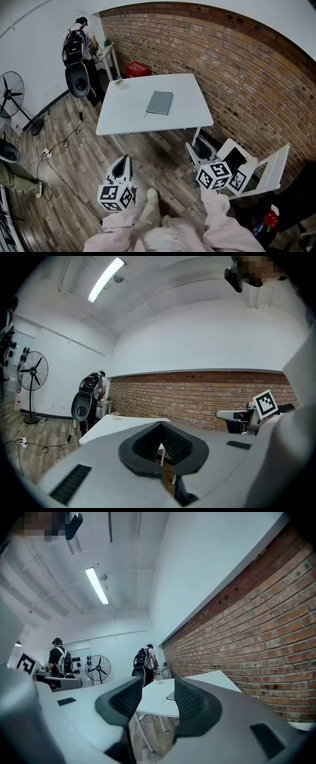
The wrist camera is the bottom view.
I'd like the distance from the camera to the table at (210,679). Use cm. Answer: 53.8 cm
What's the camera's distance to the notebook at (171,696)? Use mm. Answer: 451 mm
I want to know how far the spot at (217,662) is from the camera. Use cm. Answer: 70.4 cm
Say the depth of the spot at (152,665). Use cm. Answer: 181.3 cm
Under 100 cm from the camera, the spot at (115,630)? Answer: Nope
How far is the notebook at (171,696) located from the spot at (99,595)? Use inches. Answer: 104.6 in
